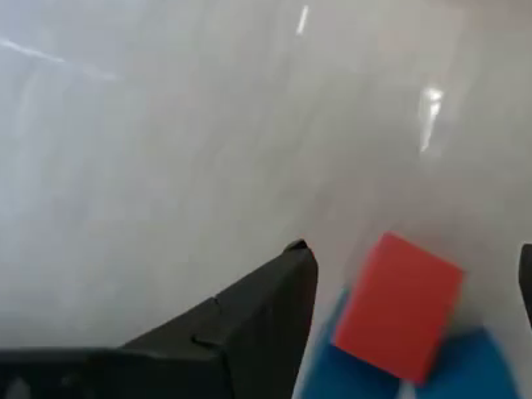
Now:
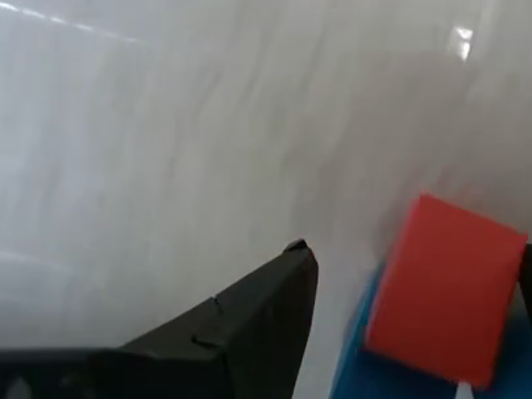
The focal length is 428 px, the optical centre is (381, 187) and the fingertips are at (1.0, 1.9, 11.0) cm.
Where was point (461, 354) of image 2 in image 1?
[409, 359]
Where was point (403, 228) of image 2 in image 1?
[370, 260]
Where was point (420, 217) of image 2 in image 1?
[386, 250]
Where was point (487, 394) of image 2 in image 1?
[423, 392]
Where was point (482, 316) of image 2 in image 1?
[427, 330]
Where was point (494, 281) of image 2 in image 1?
[440, 304]
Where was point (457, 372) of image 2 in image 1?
[404, 372]
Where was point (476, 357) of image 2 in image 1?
[418, 362]
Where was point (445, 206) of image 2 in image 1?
[406, 243]
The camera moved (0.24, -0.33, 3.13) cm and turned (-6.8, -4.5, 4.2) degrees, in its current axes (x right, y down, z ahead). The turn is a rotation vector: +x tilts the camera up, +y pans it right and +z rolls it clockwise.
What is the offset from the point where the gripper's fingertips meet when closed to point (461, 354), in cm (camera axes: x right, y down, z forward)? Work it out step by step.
Match in image 1: (409, 359)
Lens distortion: small
With the camera's turn undone = (409, 359) rotated by (6.8, 4.5, -4.2) degrees = (452, 300)
Shift in y = 300 - 354 = -54 px
Pixels from centre = 300 - 187 = 113 px
Depth = (focal length × move down - pixels from centre × move ahead) / shift = (428 × (-0.33) - 113 × 3.13) / (-54) = (-141.24 - 353.69) / (-54) = -494.93 / (-54) = 9.2 cm
Right of the camera = (x - centre x) × depth / focal length = (461 - 381) × 9.2 / 428 = 1.7 cm
Down from the camera = (y - centre y) × depth / focal length = (354 - 187) × 9.2 / 428 = 3.6 cm
From the fingertips = (right, down, depth) - fingertips = (1.7, 3.6, 9.2) - (1.0, 1.9, 11.0) = (0.7, 1.7, -1.8) cm
Would closing now pinch that exact spot? maybe
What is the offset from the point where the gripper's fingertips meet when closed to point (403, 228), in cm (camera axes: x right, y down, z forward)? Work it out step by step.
Match in image 1: (370, 260)
Lens distortion: small
With the camera's turn undone = (370, 260) rotated by (6.8, 4.5, -4.2) degrees = (407, 208)
Shift in y = 208 - 228 = -20 px
Pixels from centre = 208 - 187 = 21 px
Depth = (focal length × move down - pixels from centre × move ahead) / shift = (428 × (-0.33) - 21 × 3.13) / (-20) = (-141.24 - 65.73) / (-20) = -206.97 / (-20) = 10.3 cm
Right of the camera = (x - centre x) × depth / focal length = (403 - 381) × 10.3 / 428 = 0.5 cm
Down from the camera = (y - centre y) × depth / focal length = (228 - 187) × 10.3 / 428 = 1.0 cm
From the fingertips = (right, down, depth) - fingertips = (0.5, 1.0, 10.3) - (1.0, 1.9, 11.0) = (-0.5, -0.9, -0.7) cm
Would closing now pinch that exact spot? maybe
